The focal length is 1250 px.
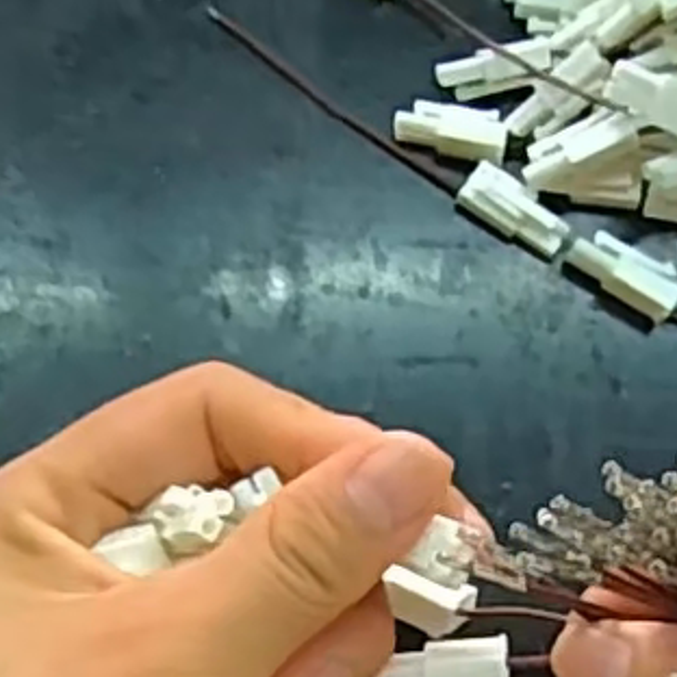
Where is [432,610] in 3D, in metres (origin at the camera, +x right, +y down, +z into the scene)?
(0.018, 0.052, 0.239)

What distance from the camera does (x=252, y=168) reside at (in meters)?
0.282

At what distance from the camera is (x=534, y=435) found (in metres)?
0.267

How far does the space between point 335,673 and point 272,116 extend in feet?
0.432

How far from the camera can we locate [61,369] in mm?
271

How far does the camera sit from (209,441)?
212 millimetres

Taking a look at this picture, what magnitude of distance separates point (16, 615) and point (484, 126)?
0.146m

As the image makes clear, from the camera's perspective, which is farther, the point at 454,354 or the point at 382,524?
the point at 454,354

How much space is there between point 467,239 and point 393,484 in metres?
0.095

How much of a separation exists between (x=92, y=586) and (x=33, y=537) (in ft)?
0.046

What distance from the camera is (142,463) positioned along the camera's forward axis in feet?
0.685

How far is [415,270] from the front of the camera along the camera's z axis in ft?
0.904

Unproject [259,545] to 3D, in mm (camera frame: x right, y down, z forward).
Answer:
(-12, 32, 194)

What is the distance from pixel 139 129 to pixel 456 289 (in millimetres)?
81

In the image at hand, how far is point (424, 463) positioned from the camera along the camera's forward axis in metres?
0.199

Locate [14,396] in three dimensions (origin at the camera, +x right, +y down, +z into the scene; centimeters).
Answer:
(-6.9, 1.2, 26.9)

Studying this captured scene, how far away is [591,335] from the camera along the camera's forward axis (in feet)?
0.894

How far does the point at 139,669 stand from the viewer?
0.602ft

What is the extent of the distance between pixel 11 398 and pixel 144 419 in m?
0.071
